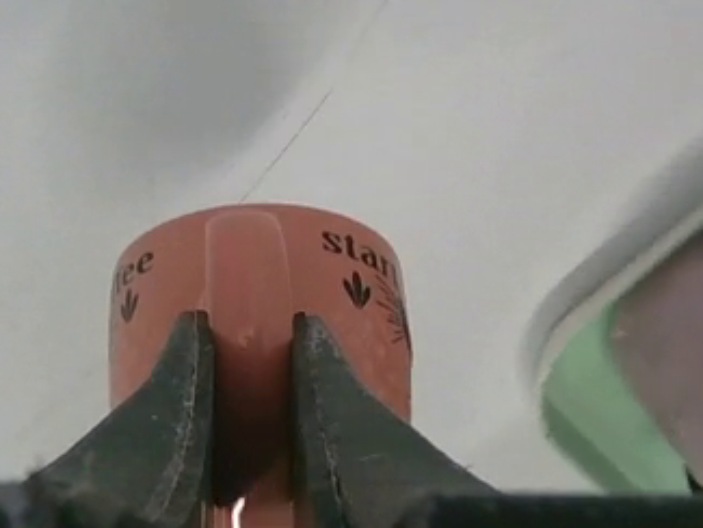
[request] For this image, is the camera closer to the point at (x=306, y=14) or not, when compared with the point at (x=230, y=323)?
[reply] Nope.
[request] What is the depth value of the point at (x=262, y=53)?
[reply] Around 27.3 cm.
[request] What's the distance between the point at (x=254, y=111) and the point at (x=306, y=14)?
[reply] Approximately 3.6 cm.
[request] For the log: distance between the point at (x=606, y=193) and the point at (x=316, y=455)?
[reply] It comes to 27.0 cm.
